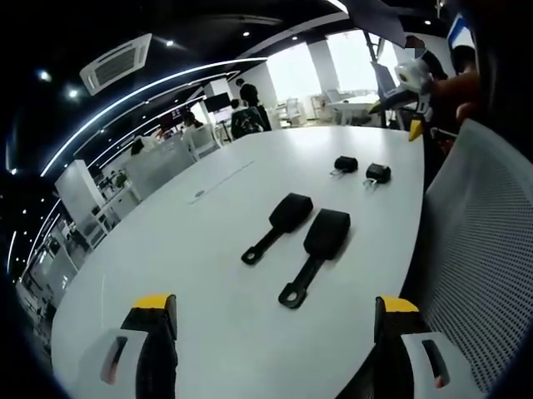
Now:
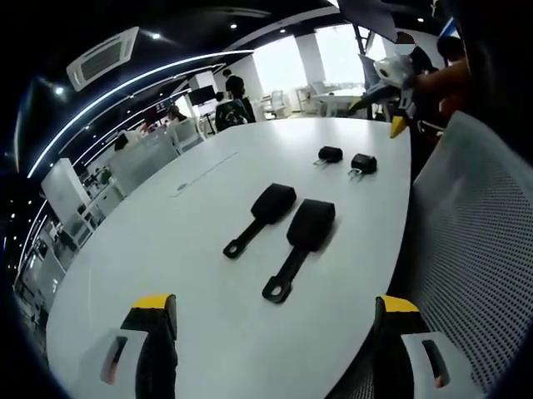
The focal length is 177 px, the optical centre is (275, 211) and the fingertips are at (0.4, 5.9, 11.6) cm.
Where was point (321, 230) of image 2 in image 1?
[336, 239]
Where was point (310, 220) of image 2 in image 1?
[326, 229]
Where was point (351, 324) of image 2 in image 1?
[362, 330]
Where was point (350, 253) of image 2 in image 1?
[363, 262]
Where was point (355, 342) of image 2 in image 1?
[364, 347]
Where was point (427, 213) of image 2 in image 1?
[439, 220]
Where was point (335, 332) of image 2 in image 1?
[346, 337]
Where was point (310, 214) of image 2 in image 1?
[326, 224]
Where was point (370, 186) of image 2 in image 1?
[384, 196]
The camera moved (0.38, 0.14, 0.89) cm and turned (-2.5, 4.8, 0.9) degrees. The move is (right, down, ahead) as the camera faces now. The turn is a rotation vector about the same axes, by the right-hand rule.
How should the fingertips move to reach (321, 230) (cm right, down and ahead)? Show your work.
In image 1: (336, 239)
Lens distortion: small
Without the rotation = (336, 239) rotated by (2.5, -4.8, -0.9) degrees = (320, 230)
Parallax in x = 320 - 321 = -1 px, too small to triangulate
Estimated depth ≈ 22.6 cm
Right of the camera = (x - centre x) · depth / focal length = (321 - 275) · 22.6 / 177 = 5.9 cm
Down from the camera = (y - centre y) · depth / focal length = (230 - 211) · 22.6 / 177 = 2.4 cm
Offset = (right, down, depth) - fingertips = (5.9, 2.4, 22.6) - (0.4, 5.9, 11.6) = (5.5, -3.5, 11.0) cm
If I closed now, would that point be between the fingertips? no
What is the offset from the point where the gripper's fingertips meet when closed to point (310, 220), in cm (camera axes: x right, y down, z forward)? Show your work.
In image 1: (326, 229)
Lens distortion: small
Without the rotation = (326, 229) rotated by (2.5, -4.8, -0.9) degrees = (310, 220)
Parallax in x = 310 - 310 = 0 px, too small to triangulate
Estimated depth ≈ 23.4 cm
Right of the camera = (x - centre x) · depth / focal length = (310 - 275) · 23.4 / 177 = 4.6 cm
Down from the camera = (y - centre y) · depth / focal length = (220 - 211) · 23.4 / 177 = 1.2 cm
Offset = (right, down, depth) - fingertips = (4.6, 1.2, 23.4) - (0.4, 5.9, 11.6) = (4.2, -4.7, 11.8) cm
If I closed now, would that point be between the fingertips? no
